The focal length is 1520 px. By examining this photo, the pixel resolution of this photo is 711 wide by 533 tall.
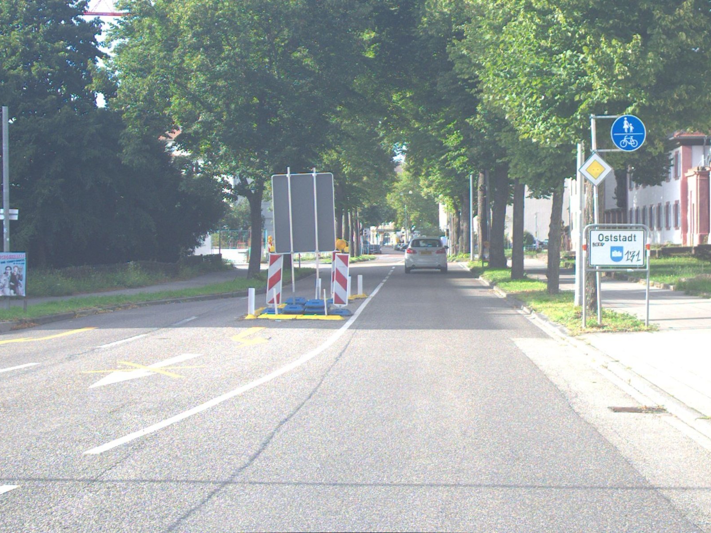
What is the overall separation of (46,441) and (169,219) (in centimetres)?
5154

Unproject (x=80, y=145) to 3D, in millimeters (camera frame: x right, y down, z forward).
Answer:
(-10353, -4523, 57278)

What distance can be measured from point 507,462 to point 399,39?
4887 centimetres

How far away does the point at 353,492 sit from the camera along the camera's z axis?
951 cm

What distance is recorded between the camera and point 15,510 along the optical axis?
8.71 m

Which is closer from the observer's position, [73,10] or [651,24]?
[651,24]

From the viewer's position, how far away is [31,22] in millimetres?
58471

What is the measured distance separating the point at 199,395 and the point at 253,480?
211 inches

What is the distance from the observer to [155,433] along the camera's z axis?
40.6 feet

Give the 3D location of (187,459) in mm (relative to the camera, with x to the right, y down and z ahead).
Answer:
(-1201, 1373, 10909)

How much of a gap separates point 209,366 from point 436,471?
28.1 ft

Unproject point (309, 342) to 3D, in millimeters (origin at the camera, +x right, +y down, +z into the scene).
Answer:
(-716, 1162, 23575)

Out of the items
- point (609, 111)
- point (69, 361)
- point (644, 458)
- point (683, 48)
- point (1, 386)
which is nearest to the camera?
point (644, 458)

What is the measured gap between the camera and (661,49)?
2566cm

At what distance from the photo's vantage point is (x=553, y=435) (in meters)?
12.8

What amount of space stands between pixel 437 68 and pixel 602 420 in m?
45.2

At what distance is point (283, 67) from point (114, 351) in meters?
30.0

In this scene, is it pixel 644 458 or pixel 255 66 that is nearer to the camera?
pixel 644 458

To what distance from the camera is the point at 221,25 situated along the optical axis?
44755 mm

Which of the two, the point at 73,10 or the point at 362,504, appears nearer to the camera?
the point at 362,504

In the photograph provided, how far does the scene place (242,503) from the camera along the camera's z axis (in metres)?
9.09

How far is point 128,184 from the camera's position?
5809cm

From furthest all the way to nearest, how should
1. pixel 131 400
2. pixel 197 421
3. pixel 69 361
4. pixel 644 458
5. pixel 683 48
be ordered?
pixel 683 48 → pixel 69 361 → pixel 131 400 → pixel 197 421 → pixel 644 458
